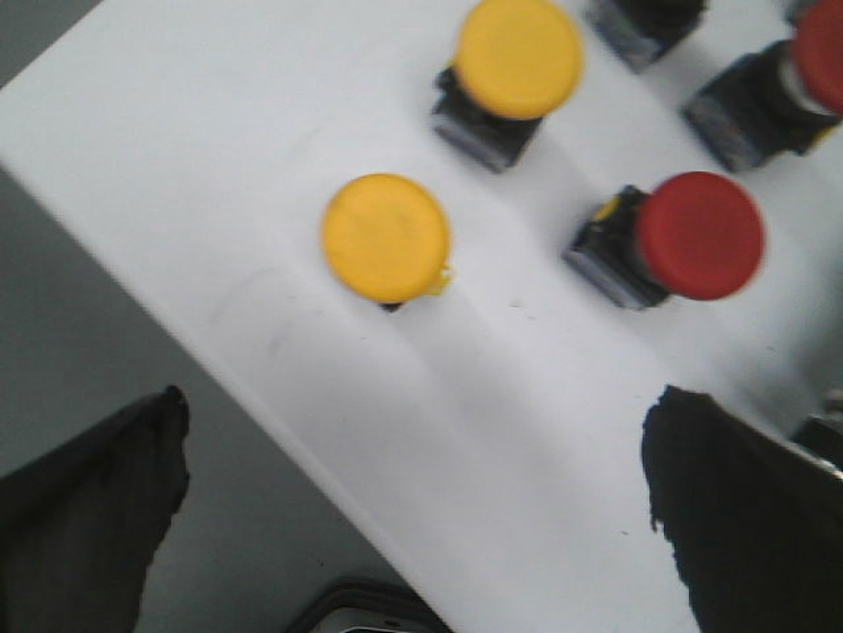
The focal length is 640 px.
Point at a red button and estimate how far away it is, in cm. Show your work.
Pixel: (698, 227)
Endpoints: (655, 190), (746, 281)
Size in the image = √((746 − 655)² + (281 − 190)²) = 129 px
True size ≈ 3.7 cm
Depth = focal length × true size / size in the image = 640 × 3.7 / 129 = 18.4 cm
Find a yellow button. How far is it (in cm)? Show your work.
Pixel: (385, 227)
Endpoints: (385, 174), (385, 302)
Size in the image = 302 − 174 = 128 px
True size ≈ 3.7 cm
Depth = focal length × true size / size in the image = 640 × 3.7 / 128 = 18.5 cm
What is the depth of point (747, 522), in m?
0.078
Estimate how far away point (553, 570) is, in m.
0.255
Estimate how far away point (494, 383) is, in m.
0.256
